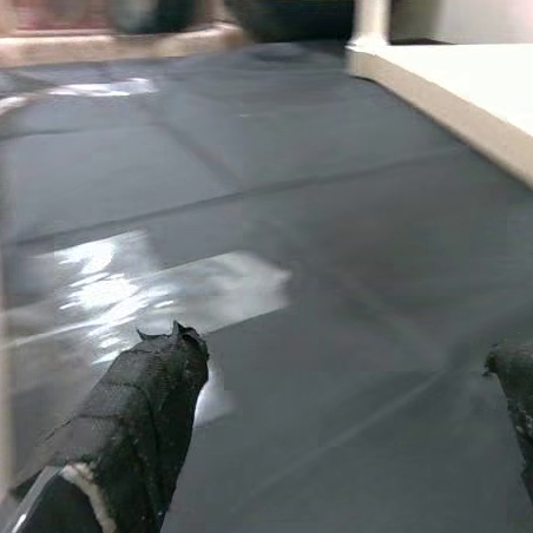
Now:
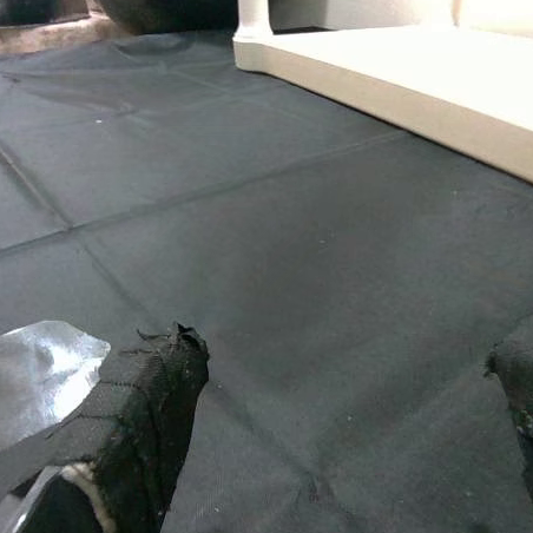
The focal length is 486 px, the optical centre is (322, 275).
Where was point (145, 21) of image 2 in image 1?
[272, 31]
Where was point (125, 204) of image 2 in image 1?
[275, 179]
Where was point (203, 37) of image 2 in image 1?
[321, 45]
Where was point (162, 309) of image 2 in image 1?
[313, 252]
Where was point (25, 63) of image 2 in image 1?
[177, 65]
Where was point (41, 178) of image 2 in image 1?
[209, 156]
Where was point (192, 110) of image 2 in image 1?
[319, 109]
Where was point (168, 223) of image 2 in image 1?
[310, 194]
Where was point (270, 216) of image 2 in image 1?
[390, 195]
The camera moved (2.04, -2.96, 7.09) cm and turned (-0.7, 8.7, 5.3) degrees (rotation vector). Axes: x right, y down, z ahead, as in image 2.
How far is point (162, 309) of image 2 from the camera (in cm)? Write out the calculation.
Match in image 1: (313, 252)
Lens distortion: small
Corrected for the turn = (313, 252) rotated by (0.7, -8.7, -5.3) degrees = (236, 250)
Parallax in x = 236 − 162 = 74 px
Pixels from centre = 236 − 322 = -86 px
Depth = (focal length × move right − pixels from centre × move ahead) ÷ parallax = (486 × 2.04 − (-86) × 7.09) ÷ 74 = (991.44 − (-609.74)) ÷ 74 = 1601.18 ÷ 74 = 21.6 cm
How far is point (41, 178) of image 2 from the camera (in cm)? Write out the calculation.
Match in image 1: (209, 156)
Lens distortion: small
Corrected for the turn = (209, 156) rotated by (0.7, -8.7, -5.3) degrees = (116, 159)
Parallax in x = 116 − 41 = 75 px
Pixels from centre = 116 − 322 = -206 px
Depth = (focal length × move right − pixels from centre × move ahead) ÷ parallax = (486 × 2.04 − (-206) × 7.09) ÷ 75 = (991.44 − (-1460.54)) ÷ 75 = 2451.98 ÷ 75 = 32.7 cm
